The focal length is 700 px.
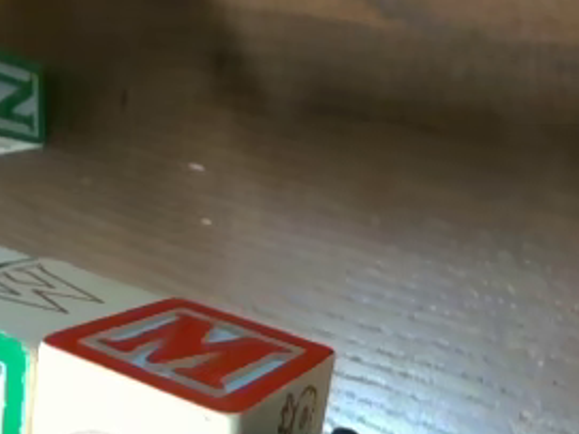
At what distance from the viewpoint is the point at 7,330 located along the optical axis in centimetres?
9.5

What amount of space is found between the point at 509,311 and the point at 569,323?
0.01 metres

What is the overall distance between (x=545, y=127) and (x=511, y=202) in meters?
0.02

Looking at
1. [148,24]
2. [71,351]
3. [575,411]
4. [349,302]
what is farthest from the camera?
[148,24]

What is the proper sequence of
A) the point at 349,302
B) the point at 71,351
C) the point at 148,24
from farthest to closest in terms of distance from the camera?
the point at 148,24 > the point at 349,302 > the point at 71,351

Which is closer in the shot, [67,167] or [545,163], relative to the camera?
[545,163]

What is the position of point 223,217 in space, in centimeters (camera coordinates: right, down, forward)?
(-2.0, 0.0, 21.5)

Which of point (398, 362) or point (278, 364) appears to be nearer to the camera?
point (278, 364)

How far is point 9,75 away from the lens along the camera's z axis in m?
0.24

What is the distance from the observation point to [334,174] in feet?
0.66

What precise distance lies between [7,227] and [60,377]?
7.06 inches

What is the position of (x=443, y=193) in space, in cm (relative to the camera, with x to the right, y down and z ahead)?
(4.2, -0.6, 18.6)

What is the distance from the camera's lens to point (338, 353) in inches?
7.72

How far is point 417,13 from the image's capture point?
0.19 meters

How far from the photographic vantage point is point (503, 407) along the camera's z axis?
176 millimetres

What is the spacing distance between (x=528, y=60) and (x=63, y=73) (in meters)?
0.16

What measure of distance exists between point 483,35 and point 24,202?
0.17m

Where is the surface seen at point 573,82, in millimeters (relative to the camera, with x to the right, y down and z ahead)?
(72, -34, 174)

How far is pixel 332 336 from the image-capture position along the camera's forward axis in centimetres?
19.8

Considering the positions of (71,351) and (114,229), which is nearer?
(71,351)

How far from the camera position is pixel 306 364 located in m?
0.10

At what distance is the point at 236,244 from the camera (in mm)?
213

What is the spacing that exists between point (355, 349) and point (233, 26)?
4.14 inches
